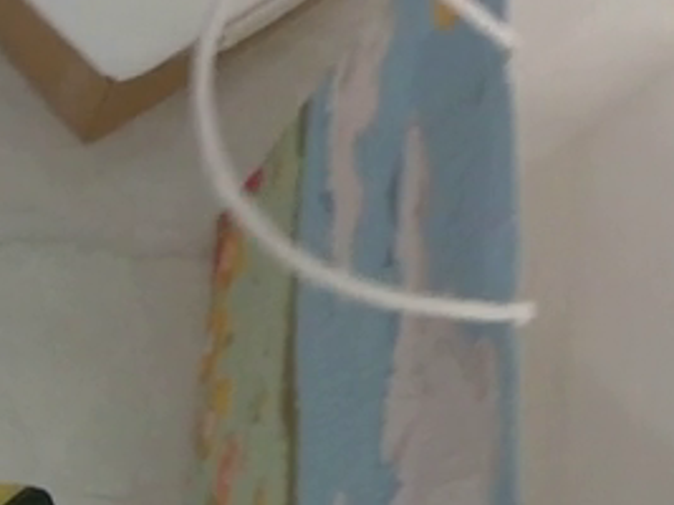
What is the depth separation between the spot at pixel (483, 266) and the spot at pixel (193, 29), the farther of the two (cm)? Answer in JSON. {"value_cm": 23.6}
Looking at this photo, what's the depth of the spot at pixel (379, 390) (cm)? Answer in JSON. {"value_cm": 26.6}
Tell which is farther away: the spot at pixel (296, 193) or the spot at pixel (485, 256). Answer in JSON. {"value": "spot at pixel (296, 193)"}
